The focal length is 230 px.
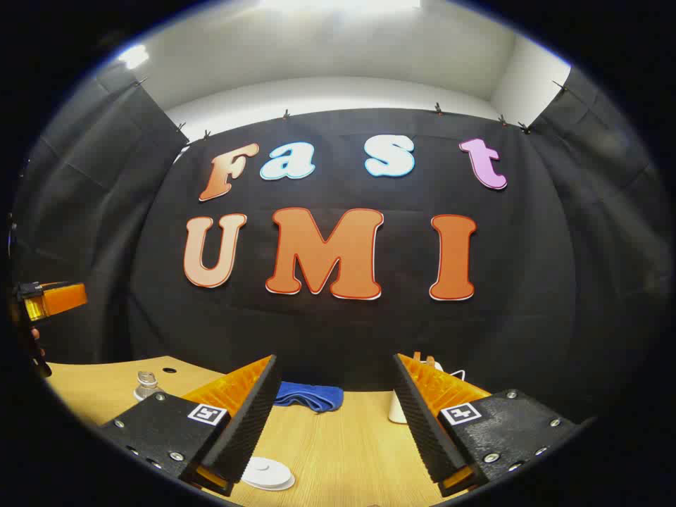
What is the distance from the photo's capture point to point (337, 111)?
89.7 cm

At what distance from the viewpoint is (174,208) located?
83.7 cm

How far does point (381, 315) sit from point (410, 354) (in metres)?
0.173

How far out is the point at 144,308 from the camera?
725mm

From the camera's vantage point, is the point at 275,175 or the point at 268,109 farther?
the point at 268,109

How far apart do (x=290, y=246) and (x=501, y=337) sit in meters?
0.759

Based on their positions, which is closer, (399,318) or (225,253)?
(399,318)

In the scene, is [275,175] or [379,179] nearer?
[379,179]

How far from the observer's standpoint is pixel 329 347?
64.1 centimetres

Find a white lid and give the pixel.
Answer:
(267, 474)

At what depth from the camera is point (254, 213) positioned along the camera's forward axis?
0.766 m

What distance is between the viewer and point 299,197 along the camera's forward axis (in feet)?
2.489

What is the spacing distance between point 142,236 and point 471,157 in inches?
60.95

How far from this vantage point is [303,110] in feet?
3.392

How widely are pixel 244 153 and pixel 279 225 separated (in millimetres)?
496

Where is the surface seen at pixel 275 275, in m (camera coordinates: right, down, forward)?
(-0.199, 0.080, 0.697)

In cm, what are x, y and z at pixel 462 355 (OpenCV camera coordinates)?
(38.9, 35.3, 55.3)

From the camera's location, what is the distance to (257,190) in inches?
31.50
